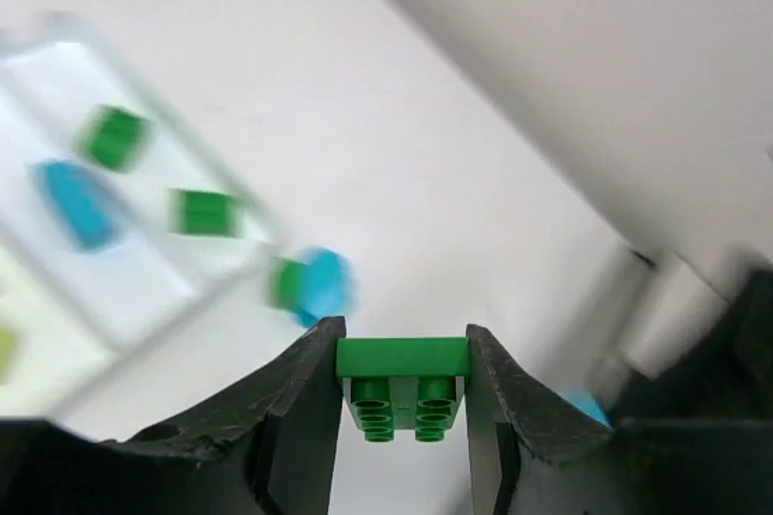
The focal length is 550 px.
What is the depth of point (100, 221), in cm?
39.2
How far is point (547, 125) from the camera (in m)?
0.693
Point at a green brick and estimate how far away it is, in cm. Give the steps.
Position in the image: (112, 139)
Endpoints: (100, 165), (127, 111)
Size in pixels = √((127 − 100)² + (165 − 111)²) = 60 px
Actual size ≈ 4.9 cm
Distance = focal length × actual size ÷ size in pixels = 550 × 4.9 ÷ 60 = 44.9 cm
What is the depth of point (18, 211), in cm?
39.5
